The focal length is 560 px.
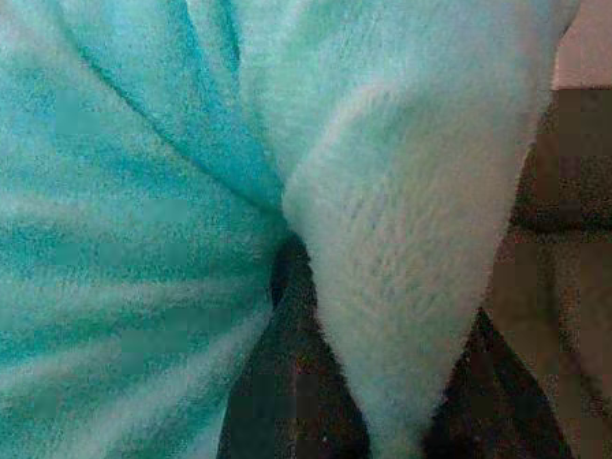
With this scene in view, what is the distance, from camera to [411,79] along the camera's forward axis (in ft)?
0.196

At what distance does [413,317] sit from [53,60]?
75mm

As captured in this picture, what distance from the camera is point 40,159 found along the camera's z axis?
9.1 centimetres

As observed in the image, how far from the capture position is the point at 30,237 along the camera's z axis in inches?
3.40

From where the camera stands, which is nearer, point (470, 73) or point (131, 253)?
point (470, 73)

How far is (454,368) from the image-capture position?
63 mm

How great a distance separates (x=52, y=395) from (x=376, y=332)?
0.163 ft

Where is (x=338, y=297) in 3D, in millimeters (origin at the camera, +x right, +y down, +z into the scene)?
(4, 8, 62)

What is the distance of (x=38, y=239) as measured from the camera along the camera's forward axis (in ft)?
0.284

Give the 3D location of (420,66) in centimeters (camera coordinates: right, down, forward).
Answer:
(1.3, -1.8, 6.0)

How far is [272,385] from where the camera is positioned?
0.061 meters

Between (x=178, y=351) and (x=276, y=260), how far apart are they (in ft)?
0.073

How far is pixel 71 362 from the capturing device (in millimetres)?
83

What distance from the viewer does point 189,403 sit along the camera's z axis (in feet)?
0.283

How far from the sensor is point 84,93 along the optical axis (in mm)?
93

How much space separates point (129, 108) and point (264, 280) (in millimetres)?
38

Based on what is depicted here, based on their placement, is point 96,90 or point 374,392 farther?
point 96,90

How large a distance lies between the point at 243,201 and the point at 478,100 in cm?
4.9

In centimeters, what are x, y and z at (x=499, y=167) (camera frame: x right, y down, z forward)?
(2.2, -0.7, 6.1)

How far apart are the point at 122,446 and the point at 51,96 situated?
5.7 cm
